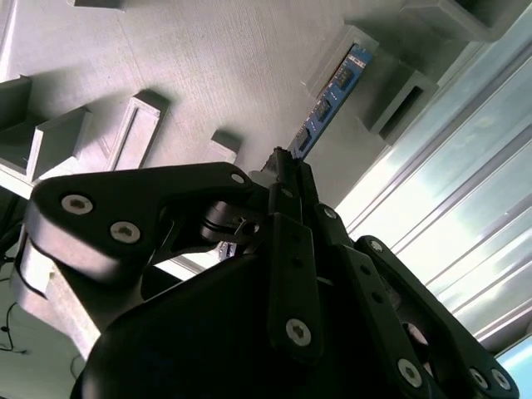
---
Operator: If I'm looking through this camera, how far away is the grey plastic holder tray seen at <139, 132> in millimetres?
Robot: Approx. 186 millimetres
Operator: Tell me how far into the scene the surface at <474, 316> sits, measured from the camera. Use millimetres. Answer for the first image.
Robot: Approx. 263 millimetres
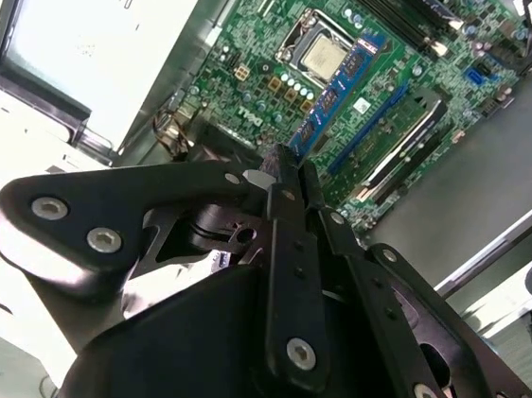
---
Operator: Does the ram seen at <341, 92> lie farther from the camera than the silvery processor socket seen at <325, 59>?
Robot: No
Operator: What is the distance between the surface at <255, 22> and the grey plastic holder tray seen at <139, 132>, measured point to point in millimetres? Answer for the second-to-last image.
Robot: Approx. 86 millimetres
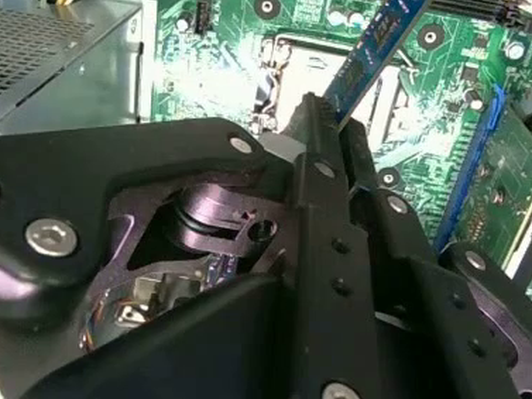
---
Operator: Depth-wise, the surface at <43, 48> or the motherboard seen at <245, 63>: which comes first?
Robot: The surface at <43, 48>
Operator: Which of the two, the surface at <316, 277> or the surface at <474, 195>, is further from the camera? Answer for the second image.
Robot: The surface at <474, 195>
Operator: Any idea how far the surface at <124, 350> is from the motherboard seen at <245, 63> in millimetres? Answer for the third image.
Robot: Approx. 209 millimetres
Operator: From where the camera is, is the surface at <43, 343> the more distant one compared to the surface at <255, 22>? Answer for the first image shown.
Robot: Yes
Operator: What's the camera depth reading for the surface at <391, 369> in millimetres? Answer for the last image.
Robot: Approx. 87 millimetres
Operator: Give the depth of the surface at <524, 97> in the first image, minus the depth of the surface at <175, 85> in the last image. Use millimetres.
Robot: -93 millimetres
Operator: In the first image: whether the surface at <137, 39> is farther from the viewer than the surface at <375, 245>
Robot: Yes
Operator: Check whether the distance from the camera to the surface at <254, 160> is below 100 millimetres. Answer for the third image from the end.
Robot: No
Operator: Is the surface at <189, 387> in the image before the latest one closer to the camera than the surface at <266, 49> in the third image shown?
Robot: Yes
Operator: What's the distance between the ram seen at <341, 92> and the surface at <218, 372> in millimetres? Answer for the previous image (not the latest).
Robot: Approx. 121 millimetres
